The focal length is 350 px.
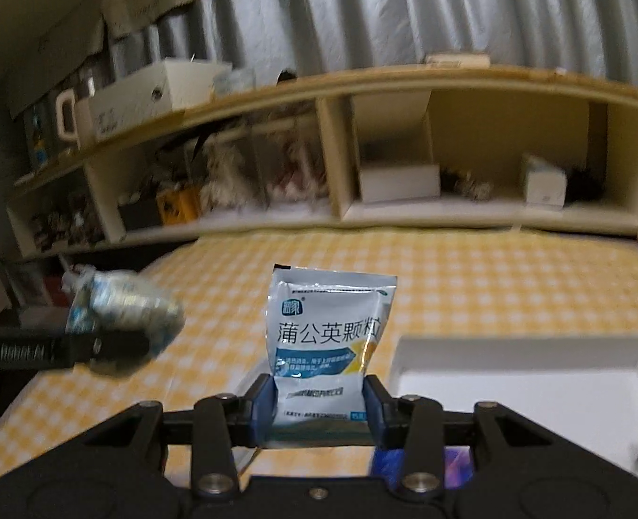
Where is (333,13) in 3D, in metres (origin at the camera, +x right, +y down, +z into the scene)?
(0.037, -0.666, 0.774)

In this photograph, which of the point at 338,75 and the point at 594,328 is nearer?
the point at 594,328

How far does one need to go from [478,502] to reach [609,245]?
69.7 centimetres

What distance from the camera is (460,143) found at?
2.557ft

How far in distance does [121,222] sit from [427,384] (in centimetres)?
97.1

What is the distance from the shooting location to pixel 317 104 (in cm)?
61.0

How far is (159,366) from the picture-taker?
431 mm

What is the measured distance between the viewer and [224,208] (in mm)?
850

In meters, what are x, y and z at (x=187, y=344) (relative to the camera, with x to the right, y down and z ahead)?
(-0.189, 0.119, 0.465)

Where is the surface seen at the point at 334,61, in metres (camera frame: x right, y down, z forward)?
(0.041, -0.541, 0.844)

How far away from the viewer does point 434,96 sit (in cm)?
74.3

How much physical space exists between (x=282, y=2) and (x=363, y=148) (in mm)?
519

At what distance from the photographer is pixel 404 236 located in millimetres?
630

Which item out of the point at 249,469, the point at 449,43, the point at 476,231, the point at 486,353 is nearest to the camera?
the point at 249,469

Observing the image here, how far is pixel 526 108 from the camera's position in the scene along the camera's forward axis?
69.1 centimetres

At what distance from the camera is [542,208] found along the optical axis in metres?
0.621

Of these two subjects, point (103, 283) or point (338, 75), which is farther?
point (338, 75)

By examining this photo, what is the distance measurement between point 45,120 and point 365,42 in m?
1.288

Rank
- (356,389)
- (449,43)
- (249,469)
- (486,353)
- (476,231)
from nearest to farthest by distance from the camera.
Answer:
(356,389), (249,469), (486,353), (476,231), (449,43)

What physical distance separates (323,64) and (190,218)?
21.79 inches

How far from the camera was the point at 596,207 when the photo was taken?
1.995 ft

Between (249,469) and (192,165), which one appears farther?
(192,165)

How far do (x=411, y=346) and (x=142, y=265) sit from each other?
851 millimetres
